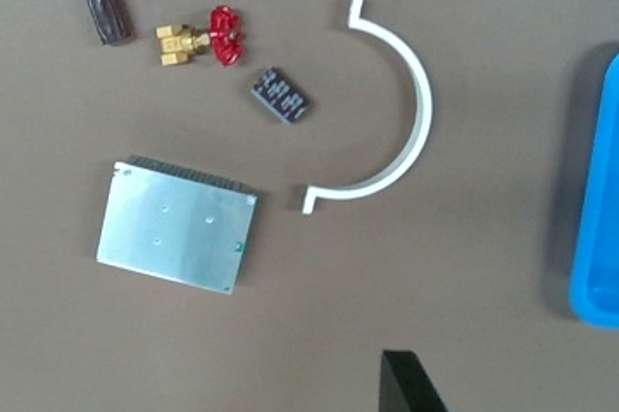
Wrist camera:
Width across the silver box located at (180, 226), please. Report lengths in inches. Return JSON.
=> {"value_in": 5.2}
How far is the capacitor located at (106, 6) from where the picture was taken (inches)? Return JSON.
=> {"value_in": 23.1}
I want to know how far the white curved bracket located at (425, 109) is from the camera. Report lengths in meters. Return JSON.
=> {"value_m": 0.585}
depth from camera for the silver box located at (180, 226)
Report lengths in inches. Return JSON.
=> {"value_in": 23.9}
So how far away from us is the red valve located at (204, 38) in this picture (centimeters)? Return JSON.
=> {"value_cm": 58.8}
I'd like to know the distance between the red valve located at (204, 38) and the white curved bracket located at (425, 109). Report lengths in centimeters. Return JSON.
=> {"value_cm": 20.3}
